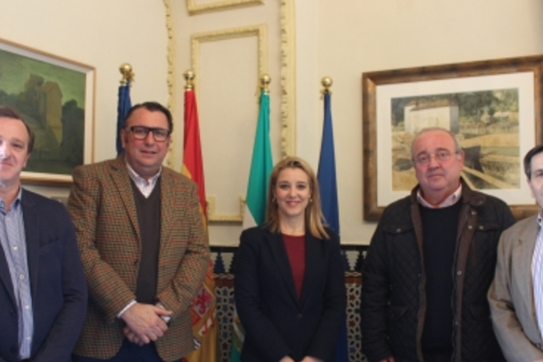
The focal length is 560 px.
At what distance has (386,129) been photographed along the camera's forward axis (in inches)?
127

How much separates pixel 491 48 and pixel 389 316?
1.72 meters

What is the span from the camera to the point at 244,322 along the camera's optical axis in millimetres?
2048

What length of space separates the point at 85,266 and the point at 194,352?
90cm

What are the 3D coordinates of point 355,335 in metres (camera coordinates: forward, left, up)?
(2.90, -0.44, -0.81)

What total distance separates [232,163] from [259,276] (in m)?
1.26

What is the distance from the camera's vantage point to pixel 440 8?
3.14 m

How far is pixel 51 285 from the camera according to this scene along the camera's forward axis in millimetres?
1713

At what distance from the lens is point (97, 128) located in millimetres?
2816

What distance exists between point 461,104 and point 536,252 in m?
1.40

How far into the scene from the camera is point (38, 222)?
68.4 inches

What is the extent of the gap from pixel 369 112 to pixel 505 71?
0.75 meters

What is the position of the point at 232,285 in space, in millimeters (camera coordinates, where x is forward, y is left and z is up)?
(2982, 209, -558)

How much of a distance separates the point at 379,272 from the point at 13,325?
127 centimetres

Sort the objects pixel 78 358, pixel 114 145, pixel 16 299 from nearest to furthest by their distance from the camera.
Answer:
pixel 16 299 → pixel 78 358 → pixel 114 145

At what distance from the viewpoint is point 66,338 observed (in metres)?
1.69

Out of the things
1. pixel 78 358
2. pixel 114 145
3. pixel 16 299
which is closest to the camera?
pixel 16 299

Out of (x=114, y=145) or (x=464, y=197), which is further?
(x=114, y=145)

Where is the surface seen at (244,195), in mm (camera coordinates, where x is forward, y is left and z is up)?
(3231, 154, -85)

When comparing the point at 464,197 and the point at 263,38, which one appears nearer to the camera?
the point at 464,197

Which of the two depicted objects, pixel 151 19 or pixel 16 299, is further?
pixel 151 19

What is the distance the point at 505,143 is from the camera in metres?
2.96

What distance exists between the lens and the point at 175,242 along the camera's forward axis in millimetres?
2080
